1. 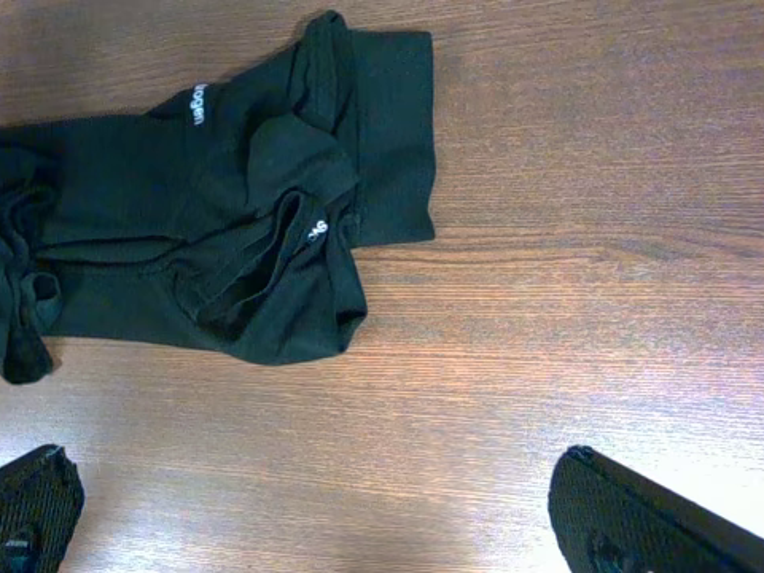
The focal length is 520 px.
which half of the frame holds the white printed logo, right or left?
left
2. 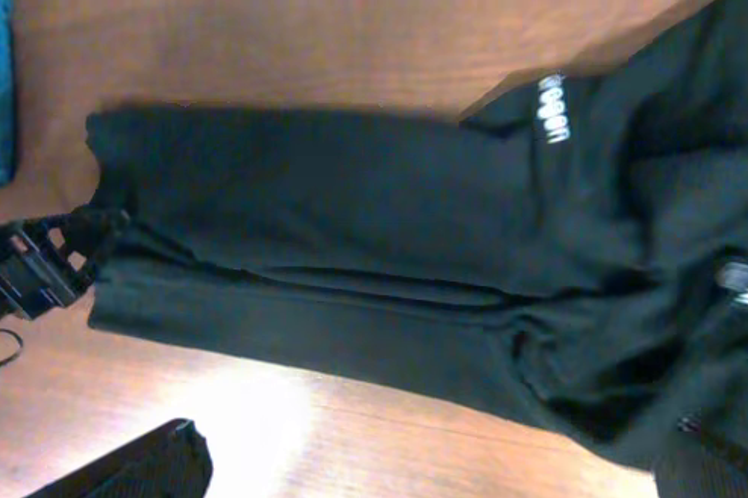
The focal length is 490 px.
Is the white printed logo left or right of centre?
right
